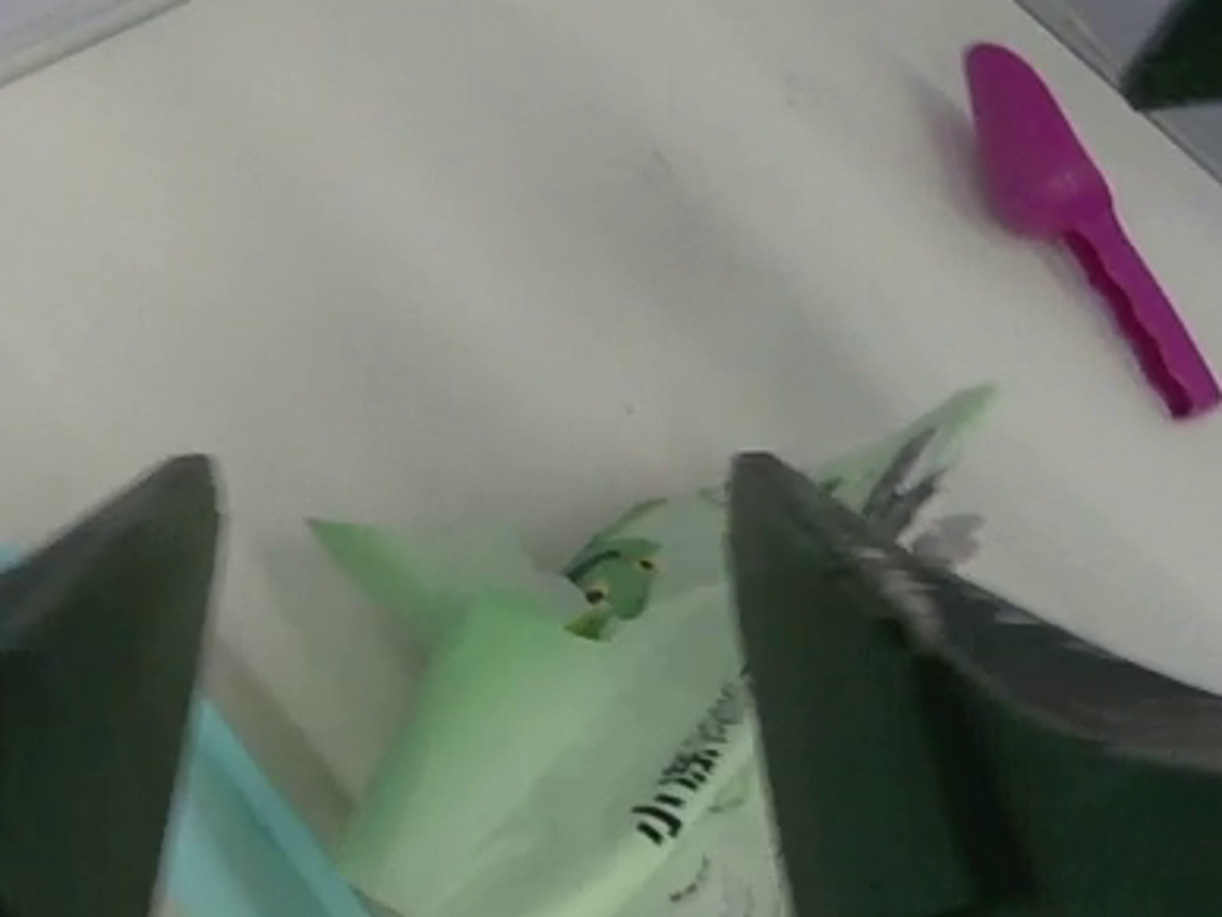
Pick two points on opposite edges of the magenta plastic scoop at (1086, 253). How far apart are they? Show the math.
Real size ≈ 22.3 cm
Edges: (964, 63), (1191, 415)
Apparent size = √((1191 - 964)² + (415 - 63)²) = 419 px
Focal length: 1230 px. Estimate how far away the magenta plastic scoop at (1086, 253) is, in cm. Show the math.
Depth = focal length · real size / apparent size = 1230 · 22.3 / 419 = 65.5 cm
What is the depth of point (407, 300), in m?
0.62
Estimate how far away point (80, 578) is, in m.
0.11
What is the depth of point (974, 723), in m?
0.08
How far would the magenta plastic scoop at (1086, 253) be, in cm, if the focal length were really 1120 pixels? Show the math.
Depth = focal length · real size / apparent size = 1120 · 22.3 / 419 = 59.6 cm
